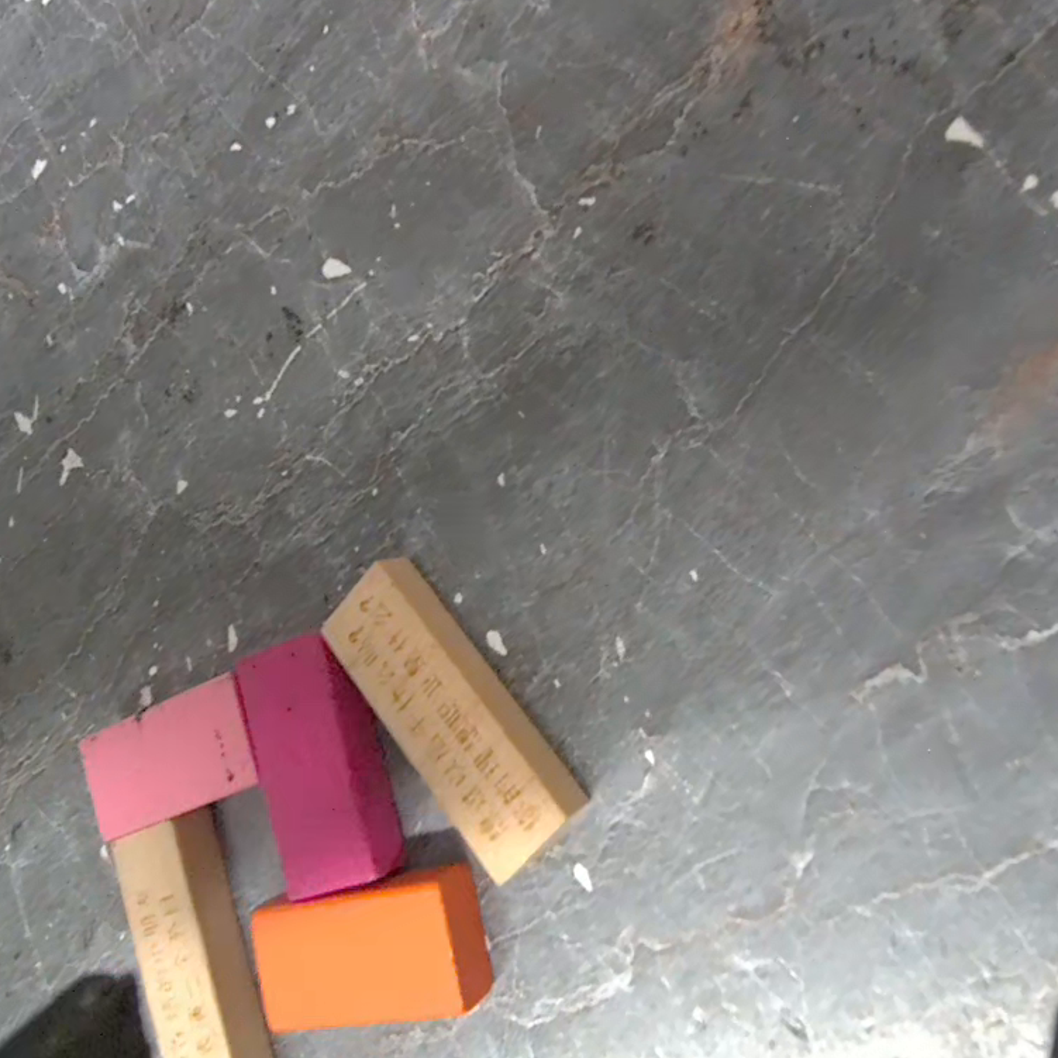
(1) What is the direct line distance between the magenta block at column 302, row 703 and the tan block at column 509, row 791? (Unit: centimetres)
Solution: 6.2cm
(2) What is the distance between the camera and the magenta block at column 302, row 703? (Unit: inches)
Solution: 9.6in
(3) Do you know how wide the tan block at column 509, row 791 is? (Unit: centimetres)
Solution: 2.9cm
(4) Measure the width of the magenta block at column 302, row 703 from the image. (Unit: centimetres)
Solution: 3.3cm
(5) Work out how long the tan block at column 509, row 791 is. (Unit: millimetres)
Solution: 75mm
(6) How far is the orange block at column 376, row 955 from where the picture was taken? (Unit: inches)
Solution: 9.2in
